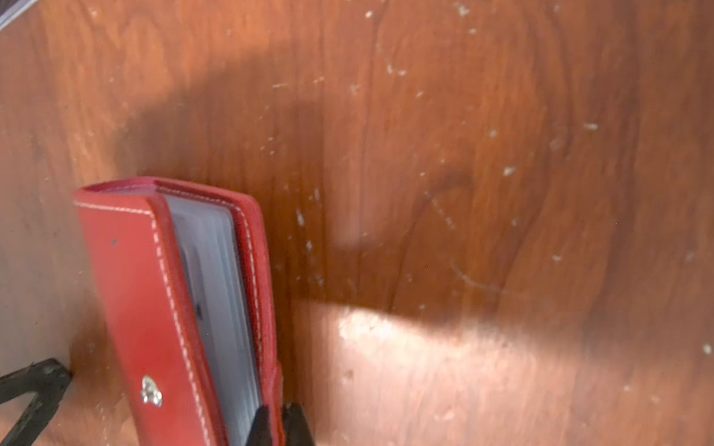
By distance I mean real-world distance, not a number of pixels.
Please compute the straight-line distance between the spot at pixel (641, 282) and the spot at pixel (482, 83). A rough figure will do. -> 6 centimeters or so.
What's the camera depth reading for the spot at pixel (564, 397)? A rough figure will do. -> The depth is 12 centimeters.
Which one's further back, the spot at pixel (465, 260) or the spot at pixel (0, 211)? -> The spot at pixel (0, 211) sits farther back.
